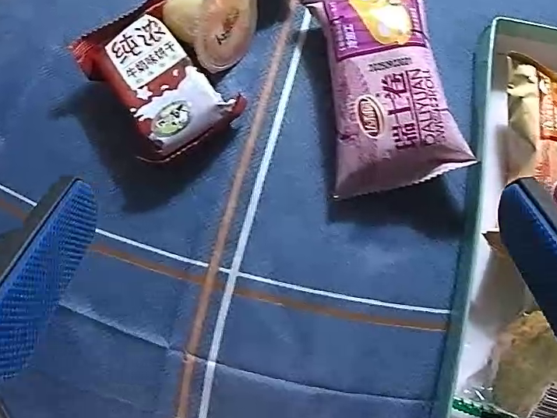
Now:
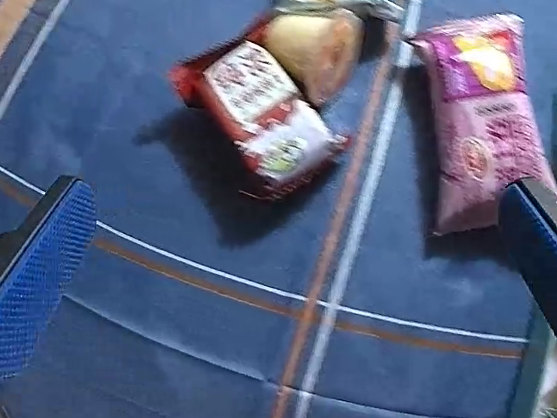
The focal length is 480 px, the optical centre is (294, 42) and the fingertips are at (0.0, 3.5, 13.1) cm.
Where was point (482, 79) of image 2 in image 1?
[375, 35]
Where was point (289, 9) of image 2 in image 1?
out of view
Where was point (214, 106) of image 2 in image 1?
[112, 78]
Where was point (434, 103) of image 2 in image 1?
[330, 63]
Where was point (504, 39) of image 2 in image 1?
out of view
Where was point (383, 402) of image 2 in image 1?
[292, 374]
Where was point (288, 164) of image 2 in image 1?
[176, 127]
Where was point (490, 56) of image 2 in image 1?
[386, 12]
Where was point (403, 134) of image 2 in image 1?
[302, 96]
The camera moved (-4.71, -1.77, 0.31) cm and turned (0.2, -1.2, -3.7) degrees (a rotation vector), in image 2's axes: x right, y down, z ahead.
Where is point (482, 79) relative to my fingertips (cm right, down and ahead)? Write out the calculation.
Match in image 1: (375, 35)
Lens distortion: too large to triangulate
Depth ≈ 21.4 cm
Right of the camera ≈ 8.9 cm
Down from the camera ≈ 1.7 cm
Offset = (right, down, depth) - fingertips = (8.9, 1.7, 21.4) - (0.0, 3.5, 13.1) = (8.9, -1.8, 8.3) cm
Would closing now pinch that exact spot? no
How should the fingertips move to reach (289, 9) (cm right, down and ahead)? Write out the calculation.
Match in image 1: out of view, so can't triangulate
Depth ≈ 24.7 cm
Right of the camera = (x - centre x) · depth / focal length = (289 - 294) · 24.7 / 480 = -0.3 cm
Down from the camera = (y - centre y) · depth / focal length = (9 - 42) · 24.7 / 480 = -1.7 cm
Offset = (right, down, depth) - fingertips = (-0.3, -1.7, 24.7) - (0.0, 3.5, 13.1) = (-0.3, -5.2, 11.6) cm
Would closing now pinch that exact spot? no
